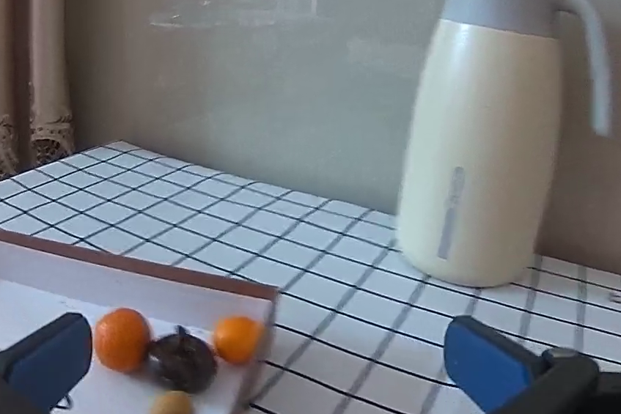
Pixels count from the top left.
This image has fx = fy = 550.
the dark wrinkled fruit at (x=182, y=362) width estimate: 37 millimeters
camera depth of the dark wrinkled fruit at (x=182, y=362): 309 millimeters
